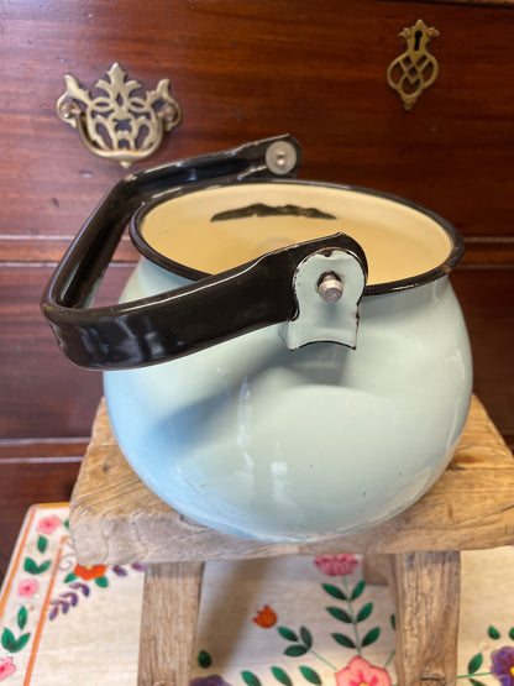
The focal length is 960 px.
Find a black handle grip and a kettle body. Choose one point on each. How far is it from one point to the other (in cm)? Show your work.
Black handle grip: at (173, 307), depth ~ 43.4 cm
Kettle body: at (272, 344), depth ~ 47.2 cm
Gap in the image plane ~ 4.9 cm
Depth gap = 47.2 - 43.4 = 3.8 cm
Straight-line distance = sqrt(gap in the image plane**2 + depth gap**2) = sqrt(4.9**2 + 3.8**2) = 6.2 cm
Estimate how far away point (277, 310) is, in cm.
45.1
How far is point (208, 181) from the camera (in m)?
0.602
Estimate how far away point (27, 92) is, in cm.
66.1
